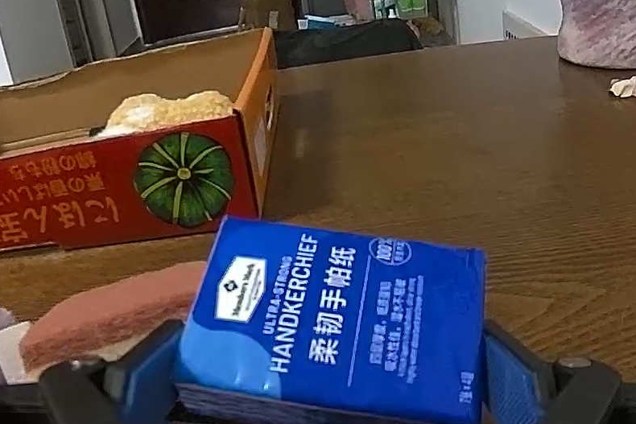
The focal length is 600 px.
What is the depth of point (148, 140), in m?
0.317
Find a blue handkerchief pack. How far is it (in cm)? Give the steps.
Location: (338, 319)
Edges: (188, 314), (487, 353)
Apparent size = √((487 - 188)² + (353 - 314)²) = 302 px
Actual size ≈ 6.6 cm
Depth = focal length × actual size / apparent size = 600 × 6.6 / 302 = 13.1 cm
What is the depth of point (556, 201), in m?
0.325
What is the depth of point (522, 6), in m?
1.338
